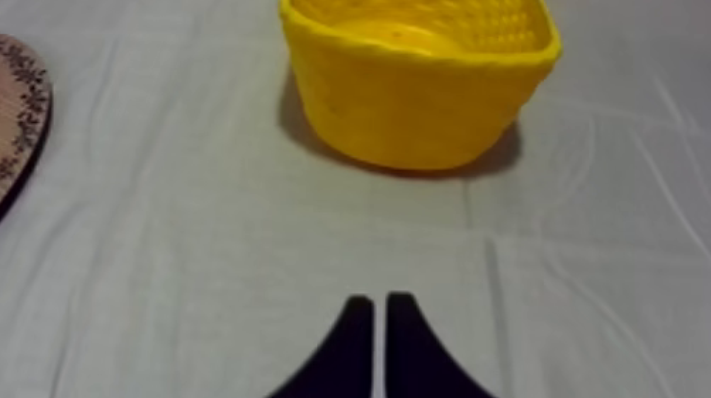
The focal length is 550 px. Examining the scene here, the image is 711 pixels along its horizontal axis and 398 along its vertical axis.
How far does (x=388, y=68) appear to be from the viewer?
0.295m

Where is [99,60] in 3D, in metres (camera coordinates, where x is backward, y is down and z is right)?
(-0.413, -0.115, -0.214)

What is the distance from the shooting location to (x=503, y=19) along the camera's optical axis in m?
0.421

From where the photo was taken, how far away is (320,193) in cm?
34.9

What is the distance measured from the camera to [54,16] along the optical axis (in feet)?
1.480

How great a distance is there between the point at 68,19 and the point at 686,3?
0.719m

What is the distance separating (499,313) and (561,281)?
0.176 feet

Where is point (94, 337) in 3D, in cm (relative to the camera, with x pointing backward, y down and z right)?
(-25.9, 7.1, -13.8)

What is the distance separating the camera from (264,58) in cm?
43.9

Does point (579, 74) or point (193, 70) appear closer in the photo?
point (193, 70)

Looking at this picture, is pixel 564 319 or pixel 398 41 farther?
pixel 398 41

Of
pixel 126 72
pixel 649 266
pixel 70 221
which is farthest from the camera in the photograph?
pixel 126 72

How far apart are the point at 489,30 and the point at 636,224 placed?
20.1 cm

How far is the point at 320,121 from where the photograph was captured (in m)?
0.355

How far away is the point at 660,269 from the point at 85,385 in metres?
0.369

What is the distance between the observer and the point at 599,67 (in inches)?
20.46

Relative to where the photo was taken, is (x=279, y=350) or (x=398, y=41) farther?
(x=398, y=41)

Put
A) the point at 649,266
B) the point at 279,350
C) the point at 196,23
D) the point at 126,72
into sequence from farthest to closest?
the point at 196,23
the point at 126,72
the point at 649,266
the point at 279,350

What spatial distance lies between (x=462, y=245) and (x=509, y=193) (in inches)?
2.51

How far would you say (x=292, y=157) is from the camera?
36.8cm

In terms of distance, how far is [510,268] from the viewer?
32.9 cm

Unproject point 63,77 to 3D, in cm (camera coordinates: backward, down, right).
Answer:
(-39.3, -9.8, -23.8)

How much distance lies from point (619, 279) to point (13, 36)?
544 millimetres
